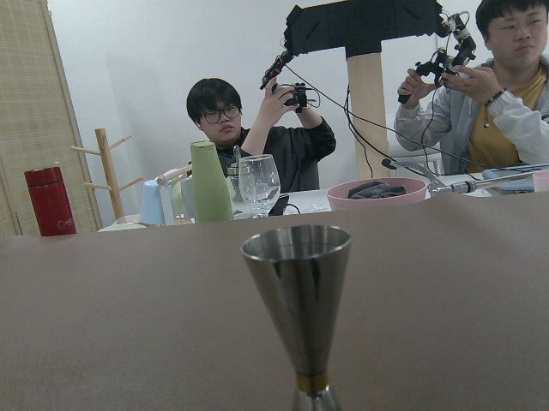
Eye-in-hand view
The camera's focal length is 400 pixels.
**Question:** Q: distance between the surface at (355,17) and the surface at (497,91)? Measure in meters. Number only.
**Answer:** 0.453

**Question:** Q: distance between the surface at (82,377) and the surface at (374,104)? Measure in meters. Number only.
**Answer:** 1.058

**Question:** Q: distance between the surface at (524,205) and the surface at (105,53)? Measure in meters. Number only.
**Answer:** 2.579

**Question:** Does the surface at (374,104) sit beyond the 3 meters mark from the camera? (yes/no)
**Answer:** No

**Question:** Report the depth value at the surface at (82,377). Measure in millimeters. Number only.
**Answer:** 294

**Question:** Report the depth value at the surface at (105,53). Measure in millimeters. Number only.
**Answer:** 2485

